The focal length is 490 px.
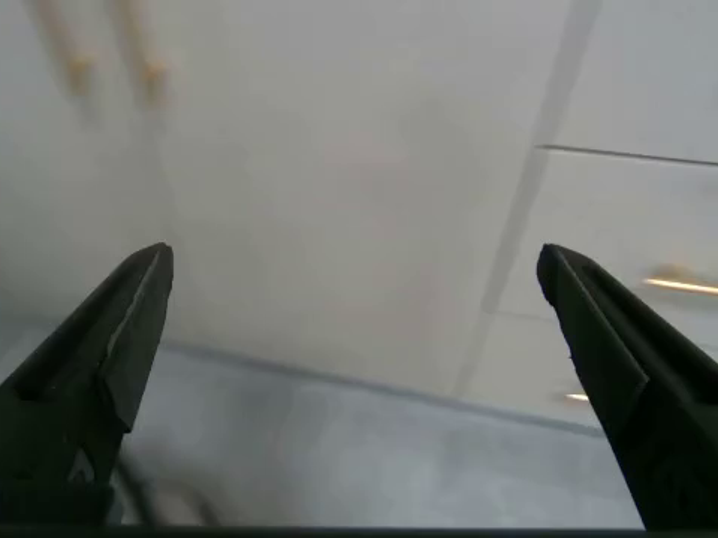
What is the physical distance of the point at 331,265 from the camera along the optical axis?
654 mm

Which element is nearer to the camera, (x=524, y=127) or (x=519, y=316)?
(x=524, y=127)

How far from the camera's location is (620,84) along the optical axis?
40.7cm

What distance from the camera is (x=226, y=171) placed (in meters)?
0.554

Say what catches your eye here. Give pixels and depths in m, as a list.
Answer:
- brass door handles [153,67]: 0.463 m
- drawers [684,224]: 0.500 m

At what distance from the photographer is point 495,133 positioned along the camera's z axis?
46.1cm

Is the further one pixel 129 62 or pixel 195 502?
pixel 195 502

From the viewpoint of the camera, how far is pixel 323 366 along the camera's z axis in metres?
0.864

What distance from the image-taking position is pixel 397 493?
2.421 ft

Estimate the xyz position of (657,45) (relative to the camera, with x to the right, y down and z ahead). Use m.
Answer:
(0.223, -0.168, 0.382)

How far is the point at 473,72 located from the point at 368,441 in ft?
1.908

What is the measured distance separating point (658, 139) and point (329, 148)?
11.70 inches

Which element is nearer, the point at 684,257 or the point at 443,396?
the point at 684,257

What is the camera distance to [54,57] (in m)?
0.467

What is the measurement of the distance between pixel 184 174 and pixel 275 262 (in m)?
0.171

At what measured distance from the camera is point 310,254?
644 millimetres

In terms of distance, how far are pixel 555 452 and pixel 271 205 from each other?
0.588m

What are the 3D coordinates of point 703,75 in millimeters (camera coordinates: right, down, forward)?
(264, -149, 394)
